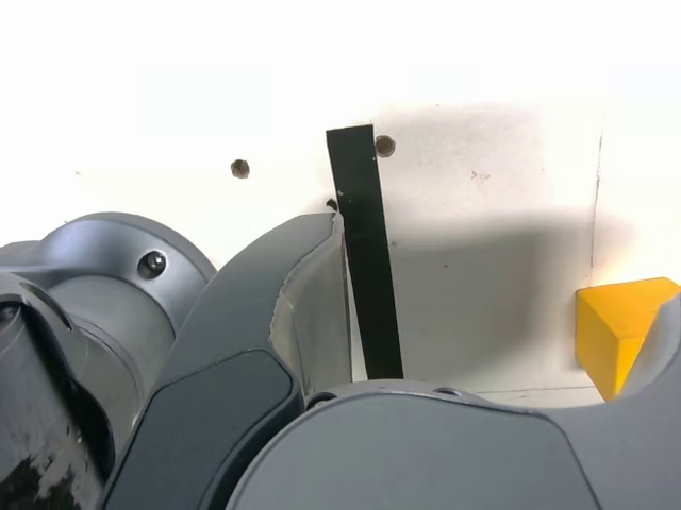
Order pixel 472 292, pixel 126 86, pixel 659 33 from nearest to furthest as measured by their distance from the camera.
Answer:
pixel 659 33
pixel 126 86
pixel 472 292

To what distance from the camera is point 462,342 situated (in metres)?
0.217

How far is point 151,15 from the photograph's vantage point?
0.532ft

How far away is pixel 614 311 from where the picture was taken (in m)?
0.179

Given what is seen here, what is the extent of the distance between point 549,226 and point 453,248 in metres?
0.043

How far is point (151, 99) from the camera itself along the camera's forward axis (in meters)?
0.176

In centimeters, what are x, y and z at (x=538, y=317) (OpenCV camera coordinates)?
(10.1, 3.1, 20.6)

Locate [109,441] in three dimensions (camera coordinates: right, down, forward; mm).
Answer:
(-84, 68, 151)

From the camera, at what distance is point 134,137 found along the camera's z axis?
0.603 ft

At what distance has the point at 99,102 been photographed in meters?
0.178

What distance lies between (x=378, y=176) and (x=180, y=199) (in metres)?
0.093

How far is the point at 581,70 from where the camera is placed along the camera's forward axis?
0.158m

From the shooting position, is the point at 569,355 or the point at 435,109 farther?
the point at 569,355

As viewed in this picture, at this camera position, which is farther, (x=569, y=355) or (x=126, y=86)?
(x=569, y=355)

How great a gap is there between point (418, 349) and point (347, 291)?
5.1cm

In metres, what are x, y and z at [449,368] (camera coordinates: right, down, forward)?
(0.061, 0.061, 0.225)

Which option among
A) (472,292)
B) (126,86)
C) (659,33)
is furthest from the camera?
(472,292)

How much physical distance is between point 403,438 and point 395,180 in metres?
0.140

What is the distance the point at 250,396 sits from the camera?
0.068 m

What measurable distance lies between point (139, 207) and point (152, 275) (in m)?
0.034

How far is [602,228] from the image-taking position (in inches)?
7.25

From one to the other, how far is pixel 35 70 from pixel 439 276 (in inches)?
7.91
